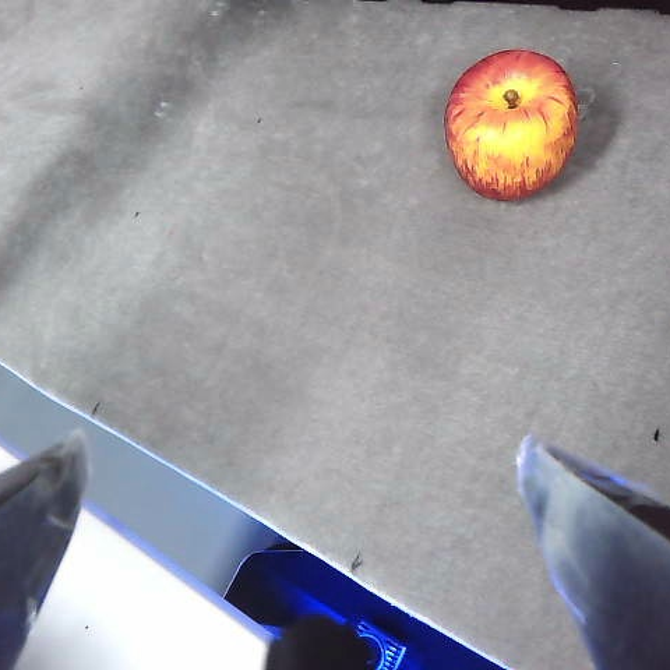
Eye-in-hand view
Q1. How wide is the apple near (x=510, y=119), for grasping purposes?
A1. About 6.8 cm.

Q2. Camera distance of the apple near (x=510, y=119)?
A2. Roughly 32.4 cm.

